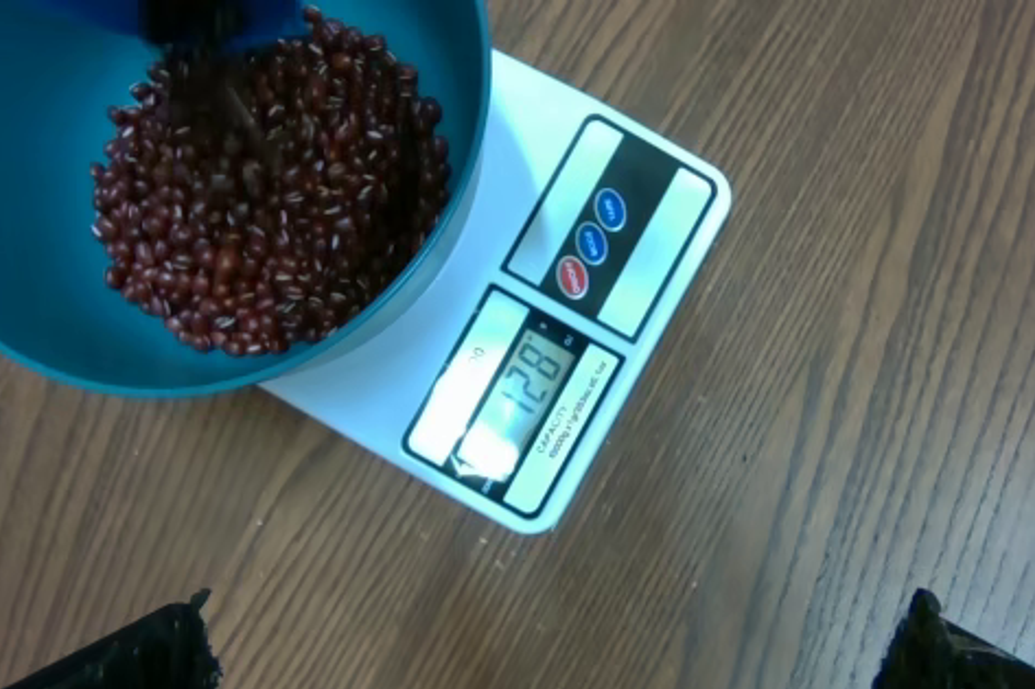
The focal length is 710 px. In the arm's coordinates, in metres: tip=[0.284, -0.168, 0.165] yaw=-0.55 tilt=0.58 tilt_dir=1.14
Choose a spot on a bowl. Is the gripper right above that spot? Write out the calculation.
Bowl: pixel (1, 77)
Spot straight below the gripper: (594, 539)
Gap right in the image ~ -0.178 m
Gap up in the image ~ 0.143 m
Image right, in the arm's axes = (cos(yaw), sin(yaw)) = (cos(-0.55), sin(-0.55)) = (0.853, -0.523)
Image up, in the arm's axes = (-sin(yaw), cos(yaw)) = (0.523, 0.853)
Move = gap right * image right + gap up * image up = -0.178 * (0.853, -0.523) + 0.143 * (0.523, 0.853) = (-0.077, 0.215) m
Target = tip + move = (0.284, -0.168) + (-0.077, 0.215) = (0.207, 0.047) m
Length of the move = sqrt((-0.077)**2 + 0.215**2) = 0.228 m
Lined up (within 0.02 m)? 0.228 >= 0.02, so no
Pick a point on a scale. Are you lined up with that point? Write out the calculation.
Scale: pixel (478, 390)
Spot straight below the gripper: (594, 539)
Gap right in the image ~ -0.040 m
Gap up in the image ~ 0.054 m
Image right, in the arm's axes = (cos(yaw), sin(yaw)) = (cos(-0.55), sin(-0.55)) = (0.853, -0.523)
Image up, in the arm's axes = (-sin(yaw), cos(yaw)) = (0.523, 0.853)
Move = gap right * image right + gap up * image up = -0.040 * (0.853, -0.523) + 0.054 * (0.523, 0.853) = (-0.006, 0.067) m
Target = tip + move = (0.284, -0.168) + (-0.006, 0.067) = (0.278, -0.101) m
Length of the move = sqrt((-0.006)**2 + 0.067**2) = 0.067 m
Lined up (within 0.02 m)? 0.067 >= 0.02, so no
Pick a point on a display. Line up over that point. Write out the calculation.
Display: pixel (530, 379)
Spot straight below the gripper: (594, 539)
Gap right in the image ~ -0.022 m
Gap up in the image ~ 0.058 m
Image right, in the arm's axes = (cos(yaw), sin(yaw)) = (cos(-0.55), sin(-0.55)) = (0.853, -0.523)
Image up, in the arm's axes = (-sin(yaw), cos(yaw)) = (0.523, 0.853)
Move = gap right * image right + gap up * image up = -0.022 * (0.853, -0.523) + 0.058 * (0.523, 0.853) = (0.012, 0.061) m
Target = tip + move = (0.284, -0.168) + (0.012, 0.061) = (0.296, -0.107) m
Length of the move = sqrt(0.012**2 + 0.061**2) = 0.062 m
Lined up before moving (within 0.02 m)? 0.062 >= 0.02, so no
